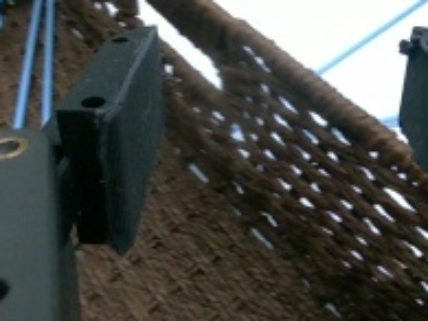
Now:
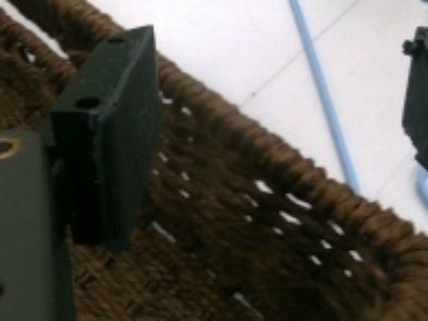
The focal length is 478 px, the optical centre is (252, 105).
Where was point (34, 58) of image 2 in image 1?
[171, 68]
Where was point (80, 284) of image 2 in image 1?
[189, 275]
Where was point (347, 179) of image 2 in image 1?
out of view
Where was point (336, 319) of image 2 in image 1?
out of view
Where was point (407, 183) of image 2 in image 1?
out of view
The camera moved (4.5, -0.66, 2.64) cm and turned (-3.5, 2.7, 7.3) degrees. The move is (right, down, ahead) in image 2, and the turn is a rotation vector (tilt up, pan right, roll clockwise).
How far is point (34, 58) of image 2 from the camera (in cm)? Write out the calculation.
Match in image 1: (171, 68)
Lens distortion: small
Corrected for the turn = (171, 68) rotated by (3.5, -2.7, -7.3) degrees = (141, 50)
Shift in x = 141 - 34 = 107 px
Pixels from centre = 141 - 252 = -111 px
Depth = (focal length * move right - pixels from centre * move ahead) / shift = (478 * 4.5 - (-111) * 2.64) / 107 = (2151 - (-293.04)) / 107 = 2444.04 / 107 = 22.8 cm
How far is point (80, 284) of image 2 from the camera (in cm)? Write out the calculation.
Match in image 1: (189, 275)
Lens distortion: small
Corrected for the turn = (189, 275) rotated by (3.5, -2.7, -7.3) degrees = (188, 252)
Shift in x = 188 - 80 = 108 px
Pixels from centre = 188 - 252 = -64 px
Depth = (focal length * move right - pixels from centre * move ahead) / shift = (478 * 4.5 - (-64) * 2.64) / 108 = (2151 - (-168.96)) / 108 = 2319.96 / 108 = 21.5 cm
